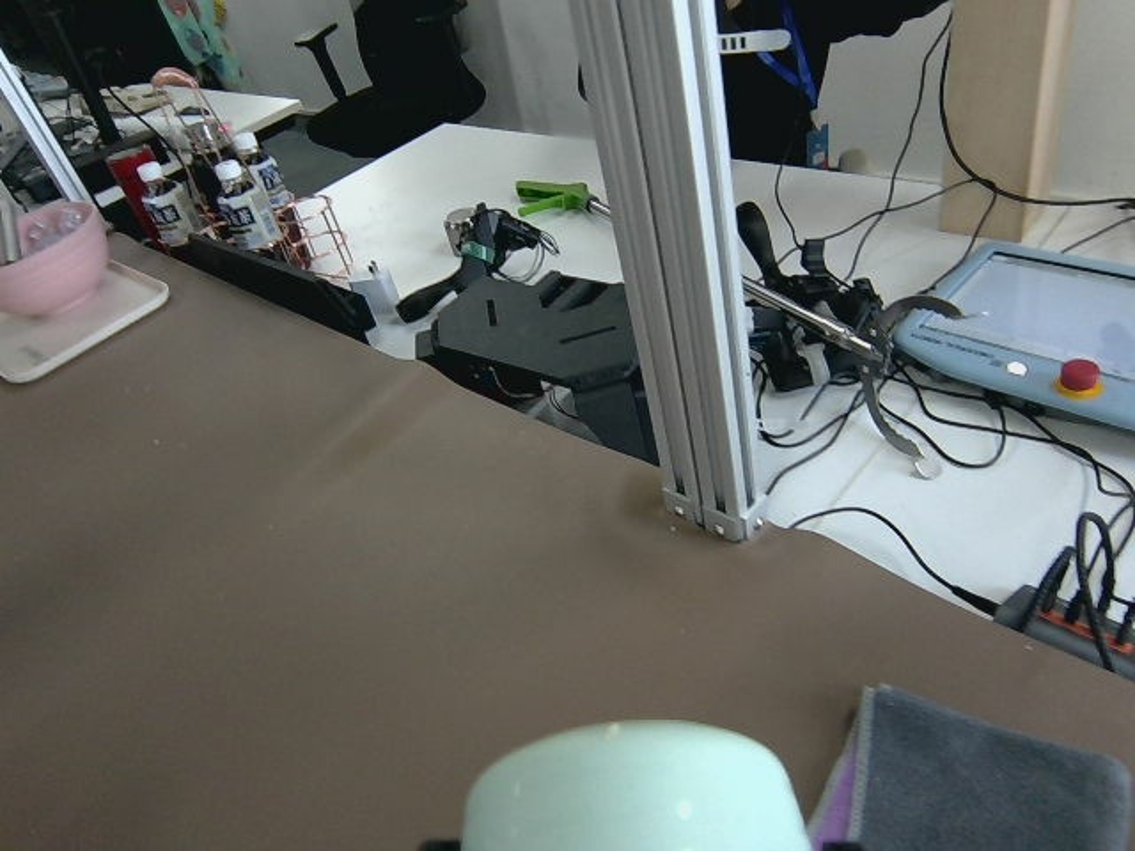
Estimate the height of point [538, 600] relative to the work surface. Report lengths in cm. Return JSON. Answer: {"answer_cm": 0.0}
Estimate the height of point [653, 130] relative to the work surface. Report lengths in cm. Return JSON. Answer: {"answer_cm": 28.1}
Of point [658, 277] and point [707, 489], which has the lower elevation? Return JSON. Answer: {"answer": "point [707, 489]"}
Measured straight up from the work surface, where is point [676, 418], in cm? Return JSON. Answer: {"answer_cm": 9.4}
